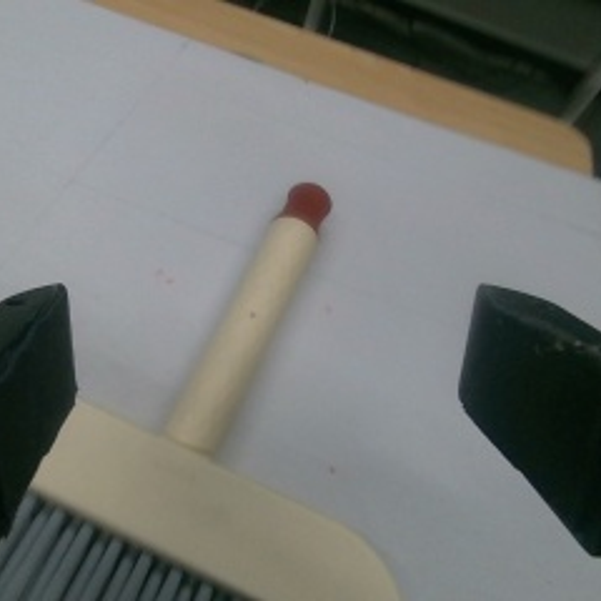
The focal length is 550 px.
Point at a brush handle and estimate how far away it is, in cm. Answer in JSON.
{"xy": [211, 396], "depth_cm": 20.4}
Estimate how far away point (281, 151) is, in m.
0.298
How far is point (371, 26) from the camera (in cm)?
157.6
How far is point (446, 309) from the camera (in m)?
0.253
